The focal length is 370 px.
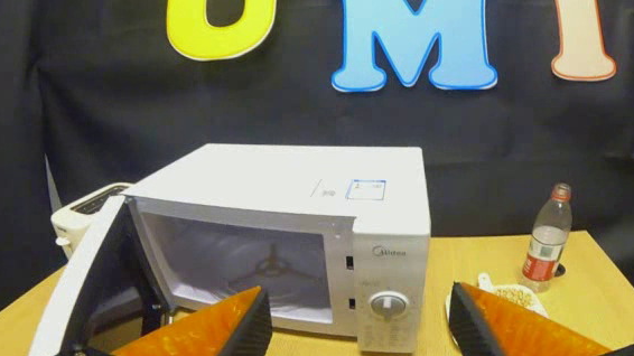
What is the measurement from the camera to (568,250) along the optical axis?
593 millimetres

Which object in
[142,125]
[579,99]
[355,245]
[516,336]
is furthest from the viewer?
[142,125]

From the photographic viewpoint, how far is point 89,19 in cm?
71.6

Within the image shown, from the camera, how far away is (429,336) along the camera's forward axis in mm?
469

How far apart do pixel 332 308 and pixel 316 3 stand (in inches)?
24.93

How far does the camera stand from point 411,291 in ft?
1.25

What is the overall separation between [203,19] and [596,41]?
88.0cm

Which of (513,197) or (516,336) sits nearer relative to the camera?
(516,336)

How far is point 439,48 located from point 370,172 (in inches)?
14.09

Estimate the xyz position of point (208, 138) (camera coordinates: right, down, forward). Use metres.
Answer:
(-0.250, -0.098, 0.793)

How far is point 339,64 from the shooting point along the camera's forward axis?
2.261 ft

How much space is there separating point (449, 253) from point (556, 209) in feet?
0.84

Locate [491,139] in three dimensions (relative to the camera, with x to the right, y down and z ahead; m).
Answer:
(0.361, -0.086, 0.679)

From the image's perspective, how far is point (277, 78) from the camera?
72.1 cm

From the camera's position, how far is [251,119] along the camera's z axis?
761 millimetres

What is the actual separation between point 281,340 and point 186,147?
1.772 ft

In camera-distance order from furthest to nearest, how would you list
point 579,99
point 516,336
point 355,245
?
point 579,99, point 355,245, point 516,336

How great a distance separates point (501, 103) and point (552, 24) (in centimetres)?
23.9

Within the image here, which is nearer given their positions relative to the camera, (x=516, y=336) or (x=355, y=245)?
(x=516, y=336)

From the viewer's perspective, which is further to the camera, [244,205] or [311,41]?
[311,41]

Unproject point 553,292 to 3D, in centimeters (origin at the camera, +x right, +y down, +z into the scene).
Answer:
(39.9, 24.2, 49.3)

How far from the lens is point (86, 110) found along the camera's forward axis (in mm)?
804

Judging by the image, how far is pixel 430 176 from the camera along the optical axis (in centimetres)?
73.4
